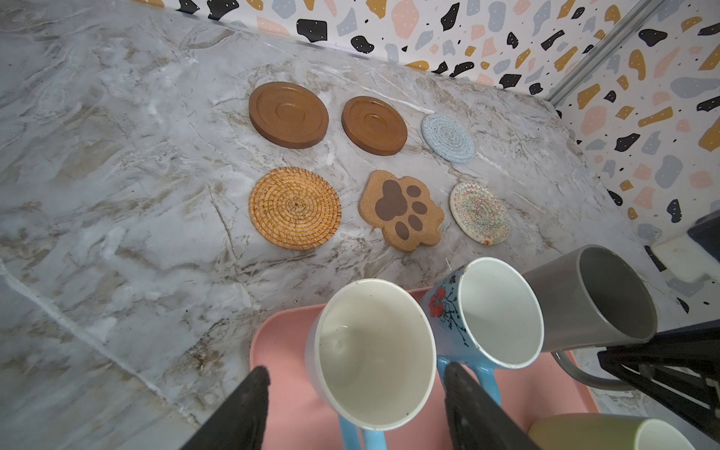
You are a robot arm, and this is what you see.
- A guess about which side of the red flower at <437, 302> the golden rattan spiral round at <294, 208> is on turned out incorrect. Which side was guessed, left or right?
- Right
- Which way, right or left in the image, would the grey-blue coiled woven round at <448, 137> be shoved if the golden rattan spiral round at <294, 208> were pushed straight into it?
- Right
